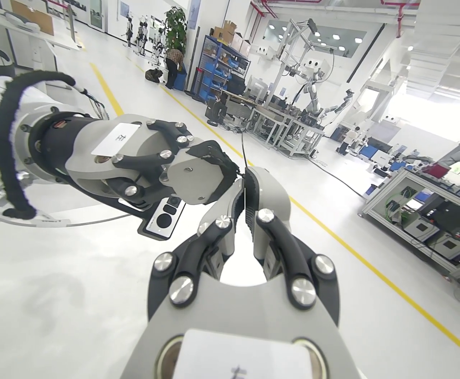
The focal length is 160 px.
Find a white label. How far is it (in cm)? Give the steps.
Position in the image: (114, 139)
Opposite edges: (101, 156), (131, 123)
Apparent span = sqrt((131 - 101)^2 + (156 - 123)^2) = 45 px
Physical span ≈ 3.8 cm
Distance = focal length * physical span / apparent span = 160 * 3.8 / 45 = 13.5 cm
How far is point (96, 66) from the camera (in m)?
3.556
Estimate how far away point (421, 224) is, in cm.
226.9
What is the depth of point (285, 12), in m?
5.988
